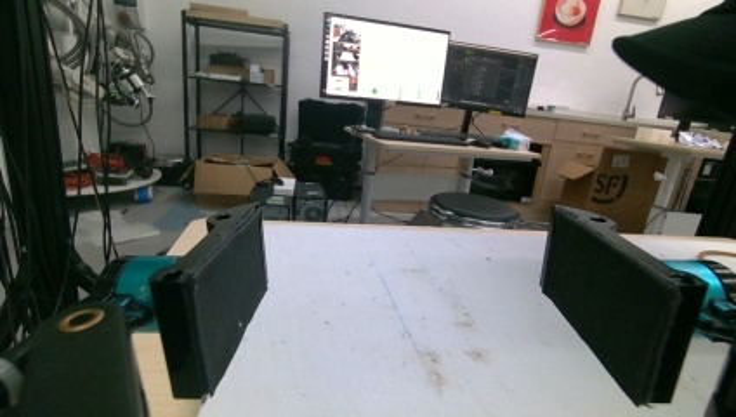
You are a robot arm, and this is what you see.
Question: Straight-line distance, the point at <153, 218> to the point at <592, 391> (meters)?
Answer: 2.42

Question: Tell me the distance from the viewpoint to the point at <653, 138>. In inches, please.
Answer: 92

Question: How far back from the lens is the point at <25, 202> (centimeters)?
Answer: 92

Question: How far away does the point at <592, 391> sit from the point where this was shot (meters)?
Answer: 0.25

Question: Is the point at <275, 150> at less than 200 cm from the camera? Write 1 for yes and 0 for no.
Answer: 0

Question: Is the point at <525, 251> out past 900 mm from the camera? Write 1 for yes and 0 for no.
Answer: 0

